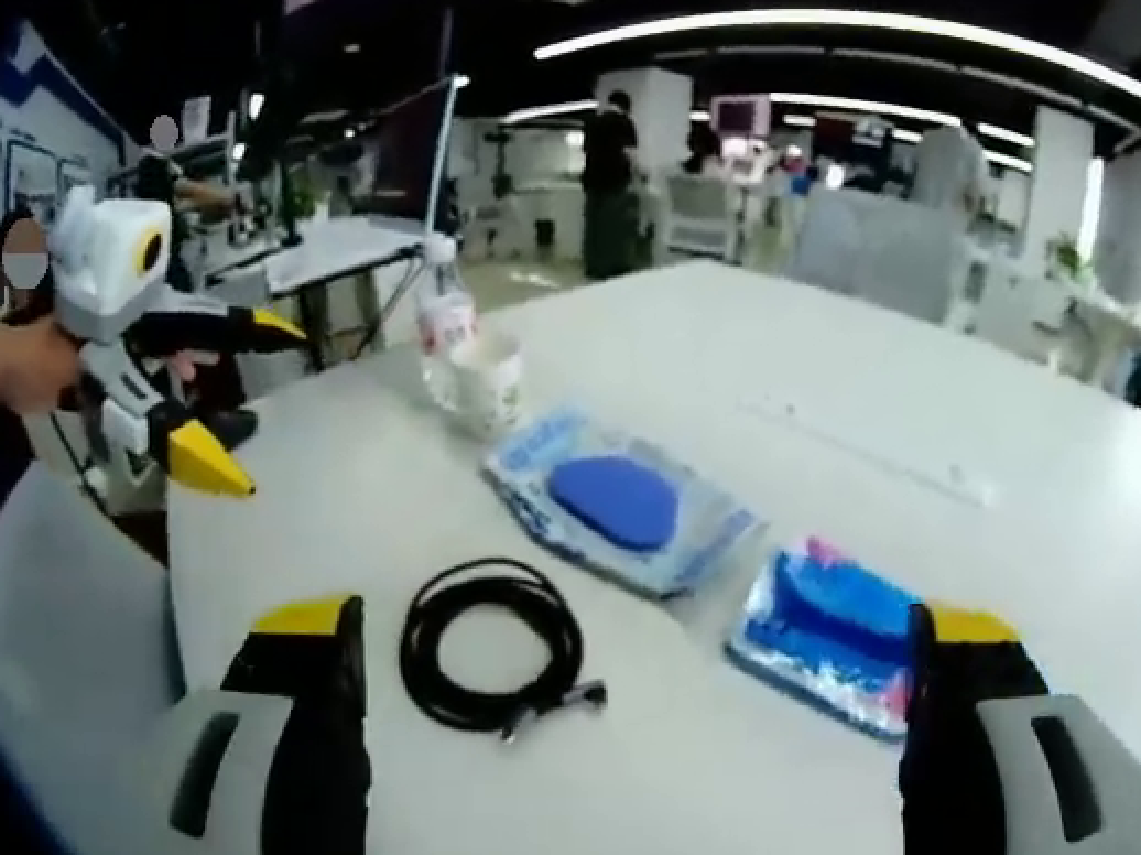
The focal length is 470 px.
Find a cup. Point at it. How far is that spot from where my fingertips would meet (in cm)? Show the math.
Where the fingertips would meet: pixel (668, 591), depth ≈ 12.8 cm
Cup: pixel (498, 408), depth ≈ 41.0 cm
Ahead = object depth − fingertip depth = 41.0 − 12.8 = 28.2 cm
Right of the fingertips ≈ -12.9 cm
Down from the fingertips ≈ -4.8 cm
Distance = √(ahead² + right² + down²) = √(28.2² + (-12.9)² + (-4.8)²) = 31.4 cm
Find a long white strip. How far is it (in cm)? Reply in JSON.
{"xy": [732, 18], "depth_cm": 308.5}
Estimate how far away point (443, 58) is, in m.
0.597
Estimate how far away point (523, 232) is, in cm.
453.8
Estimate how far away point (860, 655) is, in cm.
21.8
